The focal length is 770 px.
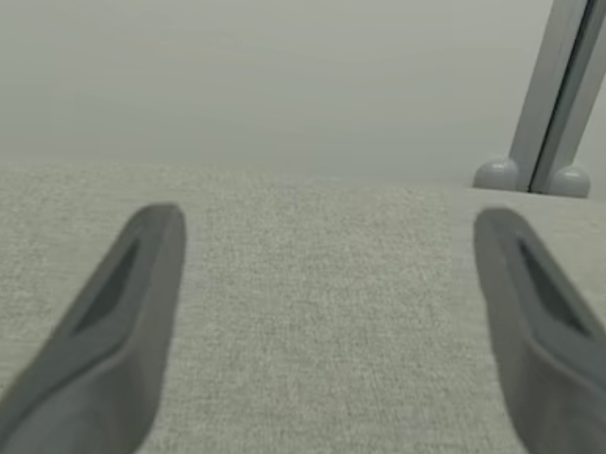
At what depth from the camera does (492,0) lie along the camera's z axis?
61.8cm

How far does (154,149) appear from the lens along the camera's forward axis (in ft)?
2.282

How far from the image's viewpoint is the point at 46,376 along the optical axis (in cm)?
7.8

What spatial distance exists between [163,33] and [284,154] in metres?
0.151

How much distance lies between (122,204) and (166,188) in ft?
0.088

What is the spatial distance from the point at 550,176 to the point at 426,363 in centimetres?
49.5

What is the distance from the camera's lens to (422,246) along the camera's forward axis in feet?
1.122

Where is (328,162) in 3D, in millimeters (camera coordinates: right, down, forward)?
(23, -60, 700)

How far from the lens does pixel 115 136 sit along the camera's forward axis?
0.692m

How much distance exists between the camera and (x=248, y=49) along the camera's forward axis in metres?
0.644

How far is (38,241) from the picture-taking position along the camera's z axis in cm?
31.2

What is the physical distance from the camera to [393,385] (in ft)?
0.846

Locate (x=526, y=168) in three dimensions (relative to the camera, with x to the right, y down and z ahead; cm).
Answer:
(21.2, -5.6, 71.2)

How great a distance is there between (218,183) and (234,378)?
0.145 m

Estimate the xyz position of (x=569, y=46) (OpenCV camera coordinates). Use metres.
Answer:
(0.232, -0.158, 0.645)

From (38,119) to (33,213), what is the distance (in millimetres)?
381

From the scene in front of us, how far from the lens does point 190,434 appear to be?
0.233 meters

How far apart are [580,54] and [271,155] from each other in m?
0.292
